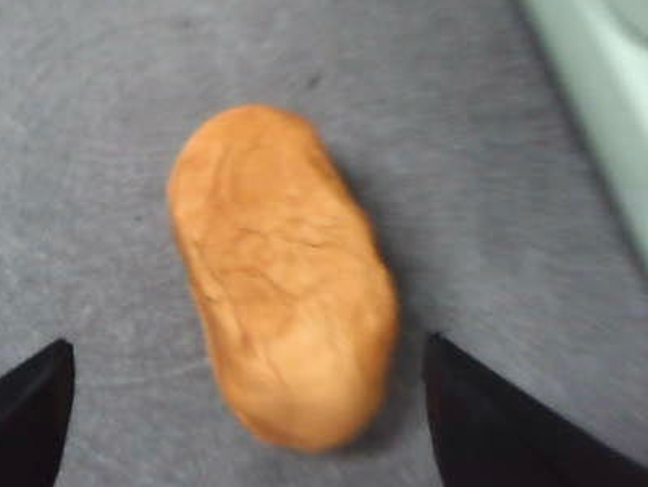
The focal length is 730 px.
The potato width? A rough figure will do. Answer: Side to side, the width of the potato is about 5 centimetres.
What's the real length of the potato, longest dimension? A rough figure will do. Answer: The actual length of the potato is close to 9 centimetres.
